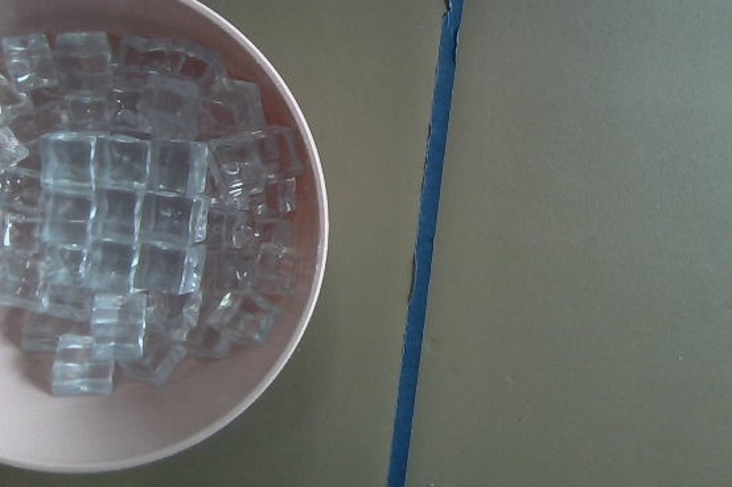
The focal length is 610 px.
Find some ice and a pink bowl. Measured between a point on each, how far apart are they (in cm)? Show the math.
Ice: at (81, 374), depth ≈ 28.4 cm
Pink bowl: at (136, 426), depth ≈ 26.9 cm
Offset across the image ≈ 3.8 cm
Depth offset = 28.4 − 26.9 = 1.5 cm
Distance = √(offset across the image² + depth offset²) = √(3.8² + 1.5²) = 4.1 cm
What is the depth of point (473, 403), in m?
0.345
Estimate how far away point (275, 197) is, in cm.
29.1
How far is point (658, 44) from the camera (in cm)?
33.8
